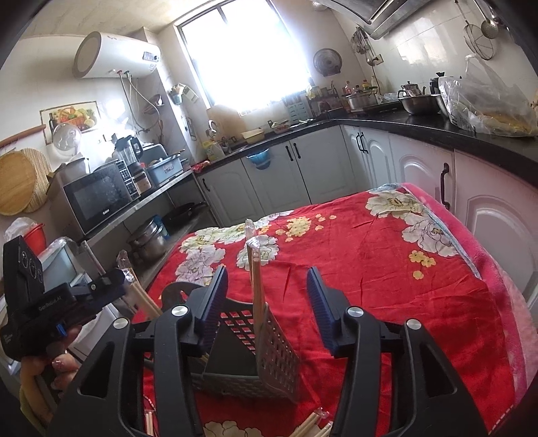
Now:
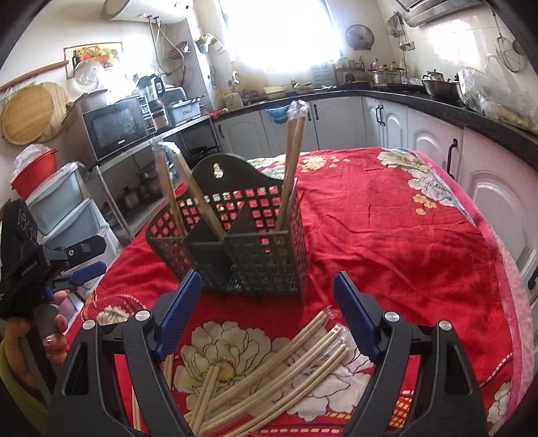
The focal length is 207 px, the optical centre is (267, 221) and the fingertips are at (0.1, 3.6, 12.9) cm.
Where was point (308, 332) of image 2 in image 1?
[302, 431]
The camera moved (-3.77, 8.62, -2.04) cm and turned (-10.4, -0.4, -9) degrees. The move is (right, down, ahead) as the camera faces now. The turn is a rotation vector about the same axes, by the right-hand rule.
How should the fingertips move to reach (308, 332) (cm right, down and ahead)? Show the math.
Same point in image 1: (302, 431)
Lens distortion: too large to triangulate
Depth: about 18.7 cm
Right of the camera: about 4.2 cm
Down from the camera: about 11.4 cm
Offset = (right, down, depth) - fingertips = (4.2, 11.4, 18.7) - (0.1, 3.6, 12.9) = (4.1, 7.8, 5.8) cm
Between the fingers? no
